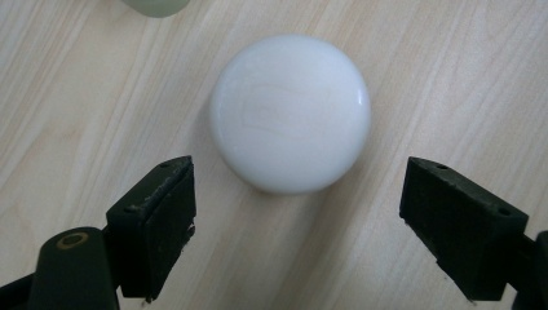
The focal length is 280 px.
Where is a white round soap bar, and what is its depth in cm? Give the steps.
Position in the image: (291, 113)
Edge pixels: (210, 114), (370, 114)
Span in the image = 370 - 210 = 160 px
True span: about 6.2 cm
Depth = focal length * true span / span in the image = 280 * 6.2 / 160 = 10.8 cm
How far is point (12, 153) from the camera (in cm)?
15.2
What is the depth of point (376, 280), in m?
0.138
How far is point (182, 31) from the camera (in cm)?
14.7
